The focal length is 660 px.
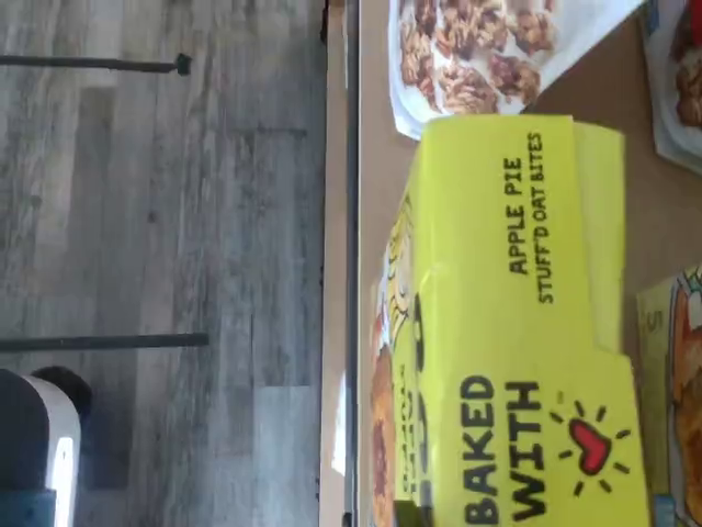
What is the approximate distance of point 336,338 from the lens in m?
0.953

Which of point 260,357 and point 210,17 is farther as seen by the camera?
point 210,17

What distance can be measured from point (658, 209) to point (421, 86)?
0.434 ft

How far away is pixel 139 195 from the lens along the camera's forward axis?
3.462 ft

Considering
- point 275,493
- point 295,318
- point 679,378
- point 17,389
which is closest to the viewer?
point 679,378

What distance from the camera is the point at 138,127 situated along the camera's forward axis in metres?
1.086

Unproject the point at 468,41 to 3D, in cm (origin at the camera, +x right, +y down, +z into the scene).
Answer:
(4.0, -8.7, 24.6)

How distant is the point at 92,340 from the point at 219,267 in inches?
8.45

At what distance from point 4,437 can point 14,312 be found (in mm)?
415

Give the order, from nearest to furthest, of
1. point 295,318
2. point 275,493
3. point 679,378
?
point 679,378 → point 275,493 → point 295,318

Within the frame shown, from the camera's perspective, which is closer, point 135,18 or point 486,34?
point 486,34

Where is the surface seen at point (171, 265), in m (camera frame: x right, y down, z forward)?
(-0.294, -0.016, 1.031)

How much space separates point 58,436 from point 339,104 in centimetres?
63.2

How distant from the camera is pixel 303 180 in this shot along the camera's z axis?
3.560 feet

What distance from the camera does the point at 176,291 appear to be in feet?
3.348

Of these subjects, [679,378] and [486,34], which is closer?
[486,34]

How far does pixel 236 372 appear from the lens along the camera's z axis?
3.268 feet

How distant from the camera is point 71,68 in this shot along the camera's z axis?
1.107 meters

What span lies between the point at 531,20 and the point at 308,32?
1.009 m

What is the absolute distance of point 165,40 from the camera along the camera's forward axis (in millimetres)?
1133

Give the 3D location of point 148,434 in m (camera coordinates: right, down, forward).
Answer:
(-0.307, 0.230, 0.963)

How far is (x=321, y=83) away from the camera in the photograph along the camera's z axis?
1132 mm

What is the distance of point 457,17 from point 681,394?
170 millimetres
